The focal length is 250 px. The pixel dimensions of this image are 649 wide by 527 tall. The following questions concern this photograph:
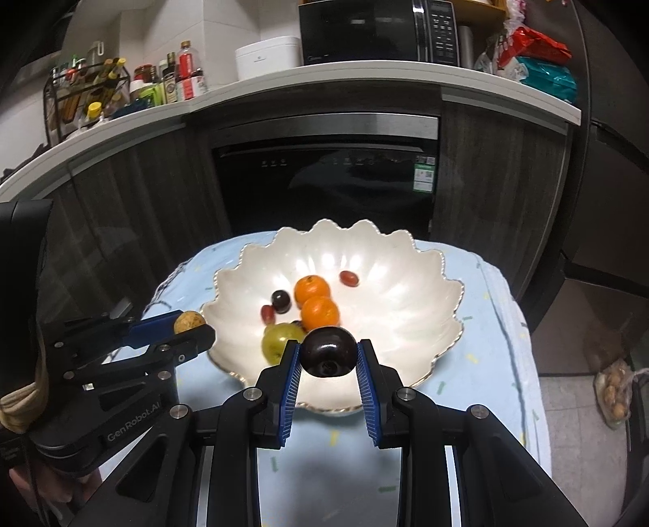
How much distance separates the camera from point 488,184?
1.438ft

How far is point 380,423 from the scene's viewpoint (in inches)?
2.70

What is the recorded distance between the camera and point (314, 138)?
0.498 meters

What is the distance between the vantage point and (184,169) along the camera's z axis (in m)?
0.553

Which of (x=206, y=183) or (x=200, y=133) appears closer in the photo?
(x=200, y=133)

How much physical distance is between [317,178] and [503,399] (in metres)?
0.565

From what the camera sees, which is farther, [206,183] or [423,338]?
[206,183]

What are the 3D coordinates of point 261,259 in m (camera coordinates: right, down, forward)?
(-0.094, -0.028, 0.340)

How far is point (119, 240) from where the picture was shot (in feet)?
1.333

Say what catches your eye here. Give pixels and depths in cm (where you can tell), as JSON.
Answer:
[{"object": "white boxy container", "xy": [267, 56]}, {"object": "black microwave", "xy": [377, 30]}, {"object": "pale curved countertop", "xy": [282, 76], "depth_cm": 38.4}, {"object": "glossy dark plum-like fruit", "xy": [328, 352], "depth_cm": 10.7}]

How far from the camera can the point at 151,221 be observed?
48.7 cm

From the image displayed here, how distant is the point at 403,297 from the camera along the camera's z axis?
31.0cm

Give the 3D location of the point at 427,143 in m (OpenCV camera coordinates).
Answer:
(0.207, -0.283, 0.434)

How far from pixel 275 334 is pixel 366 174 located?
0.431 m

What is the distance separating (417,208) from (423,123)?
0.651 feet

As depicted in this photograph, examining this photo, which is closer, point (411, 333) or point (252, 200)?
point (411, 333)

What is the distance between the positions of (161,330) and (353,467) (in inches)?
7.54

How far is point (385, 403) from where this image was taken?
0.245ft
